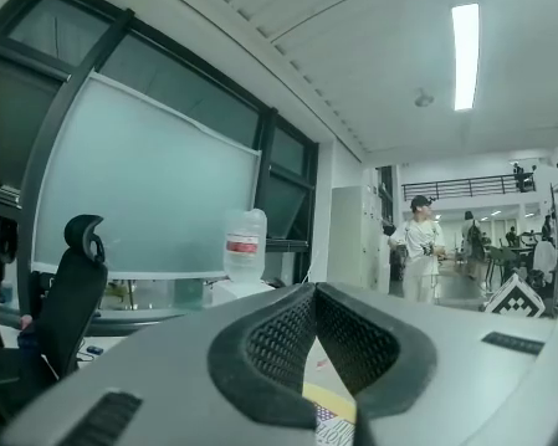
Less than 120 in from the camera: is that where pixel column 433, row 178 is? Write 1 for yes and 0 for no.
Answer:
0
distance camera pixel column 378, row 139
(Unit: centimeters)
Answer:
259.0 cm
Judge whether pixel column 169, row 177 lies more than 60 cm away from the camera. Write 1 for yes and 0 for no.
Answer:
1
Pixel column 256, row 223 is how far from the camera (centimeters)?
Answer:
115.9 cm
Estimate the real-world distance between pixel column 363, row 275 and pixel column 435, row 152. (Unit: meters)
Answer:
2.377 m
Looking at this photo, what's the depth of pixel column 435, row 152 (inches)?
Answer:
90.3 in
